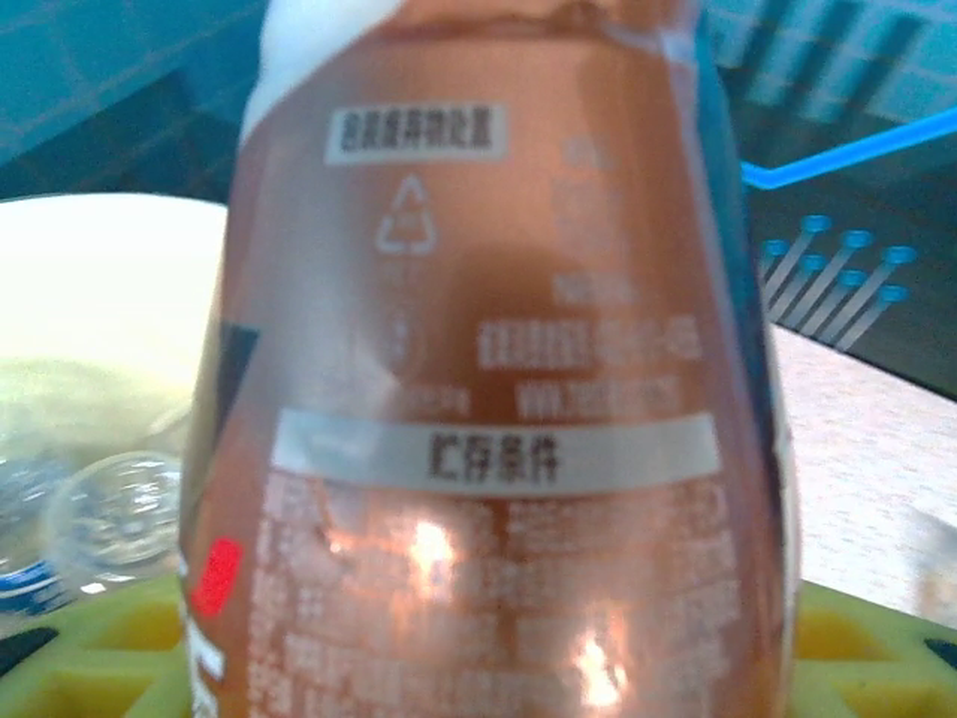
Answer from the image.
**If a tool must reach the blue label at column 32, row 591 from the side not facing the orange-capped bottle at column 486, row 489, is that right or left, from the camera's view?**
left

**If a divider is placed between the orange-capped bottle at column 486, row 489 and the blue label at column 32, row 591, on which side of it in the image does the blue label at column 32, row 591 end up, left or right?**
left

